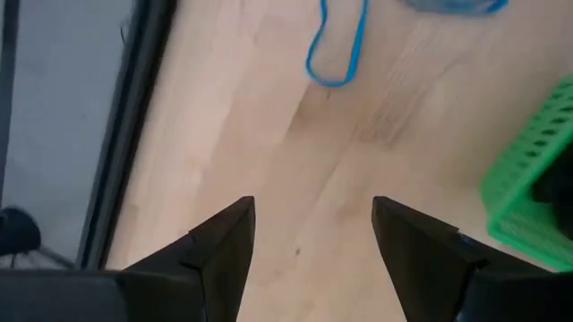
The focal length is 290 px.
How long would a straight line from the surface at (383, 22) to the surface at (360, 231) be? [inches] A rough figure will do. Leave out the unit.
6
How far is the surface at (170, 144) from where the picture was taken? [inches] A rough figure will do. Leave out the unit.
10
the surface at (383, 22) vs the surface at (203, 229), which is further away
surface at (383, 22)
